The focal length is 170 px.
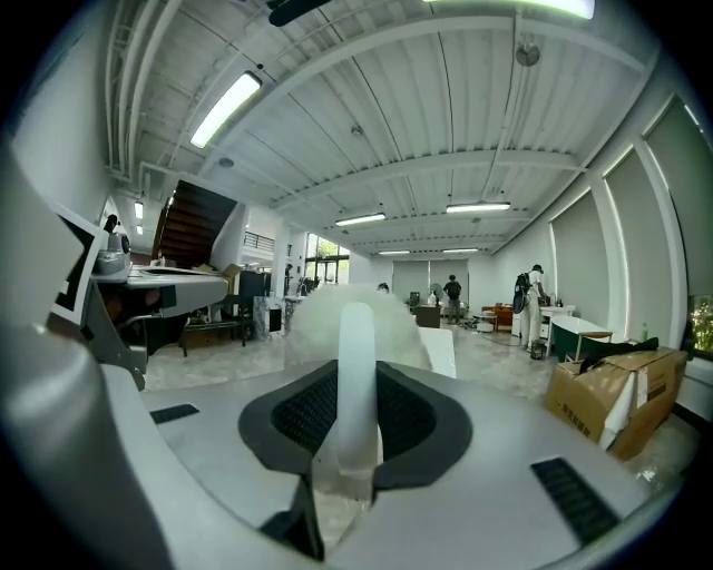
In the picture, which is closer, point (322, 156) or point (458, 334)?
point (322, 156)

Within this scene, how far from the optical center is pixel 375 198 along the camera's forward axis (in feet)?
10.812

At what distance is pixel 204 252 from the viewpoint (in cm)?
352.8

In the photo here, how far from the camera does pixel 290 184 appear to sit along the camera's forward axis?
2.804 metres

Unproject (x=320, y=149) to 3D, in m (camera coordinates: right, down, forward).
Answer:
(-0.535, -1.800, 1.992)

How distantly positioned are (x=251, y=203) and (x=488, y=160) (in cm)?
413.7

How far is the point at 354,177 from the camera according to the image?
8.165 feet

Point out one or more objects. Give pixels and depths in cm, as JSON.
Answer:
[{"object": "tub", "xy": [441, 351], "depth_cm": 121.7}]

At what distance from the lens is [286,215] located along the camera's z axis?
3740mm

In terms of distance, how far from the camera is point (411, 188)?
283.5 centimetres

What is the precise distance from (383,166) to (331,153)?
80.3 centimetres

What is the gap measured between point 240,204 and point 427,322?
473.7cm

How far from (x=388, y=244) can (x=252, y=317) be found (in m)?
4.648

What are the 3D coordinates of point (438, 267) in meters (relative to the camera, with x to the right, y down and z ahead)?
(2.833, -0.350, 5.598)

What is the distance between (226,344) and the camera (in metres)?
2.290

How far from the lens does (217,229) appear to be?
10.598 feet

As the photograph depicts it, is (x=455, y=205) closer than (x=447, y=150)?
No

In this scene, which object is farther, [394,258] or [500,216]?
[394,258]
